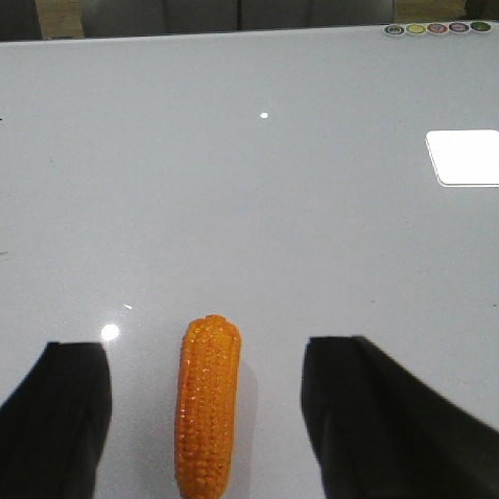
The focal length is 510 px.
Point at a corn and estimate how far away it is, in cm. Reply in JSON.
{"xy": [212, 341], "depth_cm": 37.9}
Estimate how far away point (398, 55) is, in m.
0.676
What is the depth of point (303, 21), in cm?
83.2
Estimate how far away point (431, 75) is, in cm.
64.4
